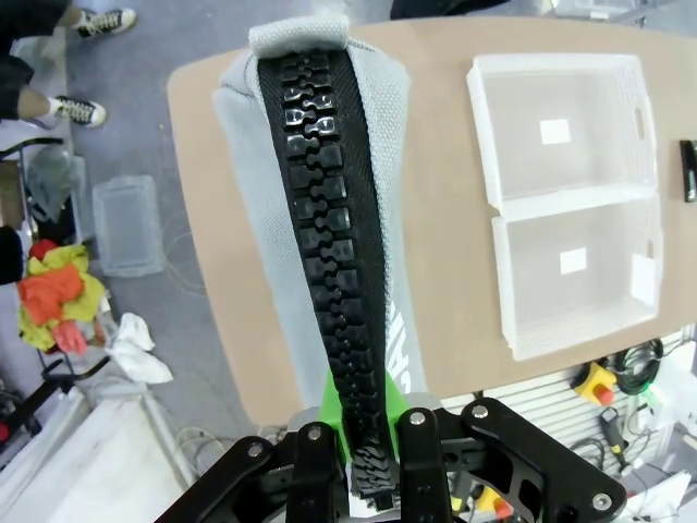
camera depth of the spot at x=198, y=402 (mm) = 1545
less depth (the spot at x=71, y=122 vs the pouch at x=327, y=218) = pouch at x=327, y=218
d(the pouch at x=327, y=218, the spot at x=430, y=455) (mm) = 71
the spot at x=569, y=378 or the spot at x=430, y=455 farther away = spot at x=569, y=378
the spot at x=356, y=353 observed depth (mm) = 120
